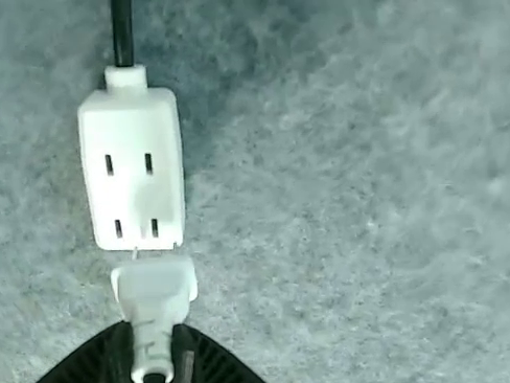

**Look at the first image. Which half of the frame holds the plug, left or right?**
left

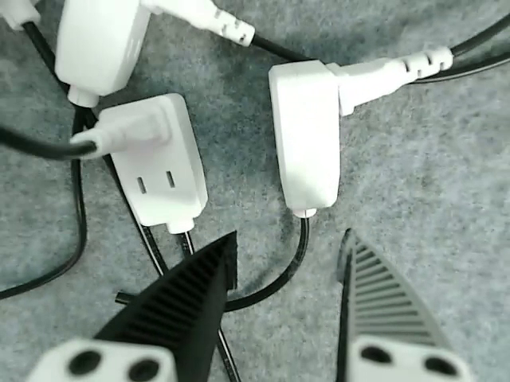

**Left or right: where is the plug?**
left

